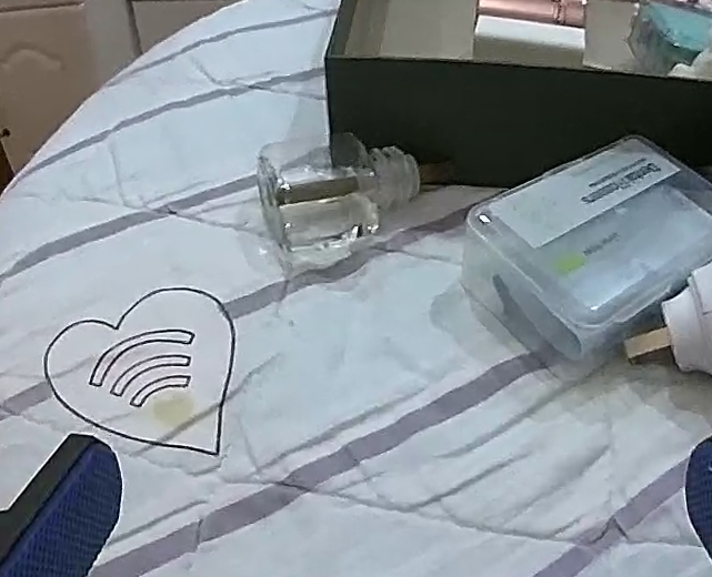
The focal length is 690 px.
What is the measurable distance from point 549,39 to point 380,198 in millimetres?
108

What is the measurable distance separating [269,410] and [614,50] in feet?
0.93

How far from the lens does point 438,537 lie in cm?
16.9

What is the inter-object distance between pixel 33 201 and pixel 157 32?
1075mm

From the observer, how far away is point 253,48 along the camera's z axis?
0.35 m

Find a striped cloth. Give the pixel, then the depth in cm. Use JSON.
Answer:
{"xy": [413, 565], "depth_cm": 16.3}

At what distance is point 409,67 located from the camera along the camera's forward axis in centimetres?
23.3

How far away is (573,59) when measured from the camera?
0.28 meters

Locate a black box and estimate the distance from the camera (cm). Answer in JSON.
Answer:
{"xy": [635, 117], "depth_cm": 23.5}

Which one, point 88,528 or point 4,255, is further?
point 4,255

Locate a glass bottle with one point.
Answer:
(326, 201)

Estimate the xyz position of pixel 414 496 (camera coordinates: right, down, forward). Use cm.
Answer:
(1.5, 5.6, 17.7)

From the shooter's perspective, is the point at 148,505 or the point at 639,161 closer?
the point at 148,505

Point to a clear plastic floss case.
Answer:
(590,240)

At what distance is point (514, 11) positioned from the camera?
0.956 ft

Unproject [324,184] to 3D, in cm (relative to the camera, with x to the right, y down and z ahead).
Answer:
(-1.2, -3.8, 25.2)

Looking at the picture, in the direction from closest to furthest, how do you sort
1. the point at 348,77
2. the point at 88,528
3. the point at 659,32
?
the point at 88,528 < the point at 348,77 < the point at 659,32

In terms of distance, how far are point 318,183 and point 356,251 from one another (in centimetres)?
3.1

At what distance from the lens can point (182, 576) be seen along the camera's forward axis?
0.16m

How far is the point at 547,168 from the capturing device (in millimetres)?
258

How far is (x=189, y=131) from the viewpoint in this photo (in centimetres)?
29.8
